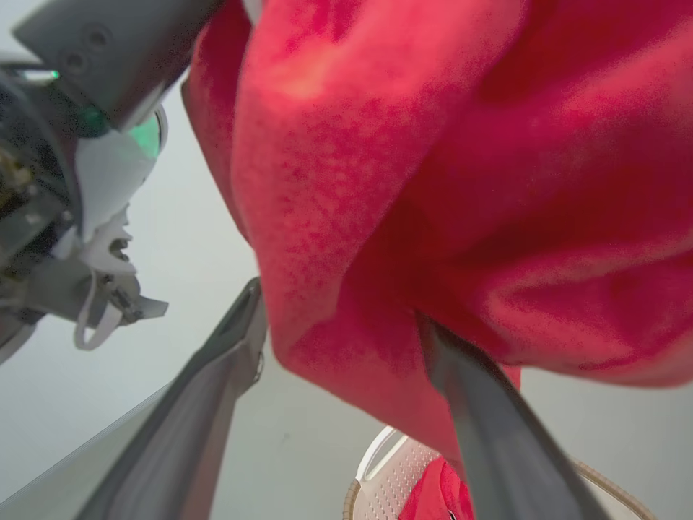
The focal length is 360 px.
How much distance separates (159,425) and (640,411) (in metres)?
0.737

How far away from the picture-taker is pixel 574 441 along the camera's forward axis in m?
0.549

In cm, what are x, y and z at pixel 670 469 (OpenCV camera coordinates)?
(44.9, 29.1, 49.1)

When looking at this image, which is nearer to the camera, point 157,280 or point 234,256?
point 157,280

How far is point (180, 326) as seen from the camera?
689mm

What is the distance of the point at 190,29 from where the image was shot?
0.078m

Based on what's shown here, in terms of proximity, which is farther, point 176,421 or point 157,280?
point 157,280

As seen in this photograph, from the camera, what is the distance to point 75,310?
0.315ft

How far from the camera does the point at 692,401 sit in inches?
22.00

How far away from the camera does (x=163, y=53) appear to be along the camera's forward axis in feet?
0.255

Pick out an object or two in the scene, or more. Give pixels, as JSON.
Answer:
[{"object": "red fabric", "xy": [481, 181]}]

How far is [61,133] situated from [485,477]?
0.349ft

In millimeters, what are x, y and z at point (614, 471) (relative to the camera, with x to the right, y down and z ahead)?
(380, 299, 506)

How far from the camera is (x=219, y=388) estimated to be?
7.3cm

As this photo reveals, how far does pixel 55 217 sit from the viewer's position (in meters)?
0.076

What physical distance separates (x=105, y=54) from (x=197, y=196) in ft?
2.161

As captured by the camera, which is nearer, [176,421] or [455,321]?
[176,421]
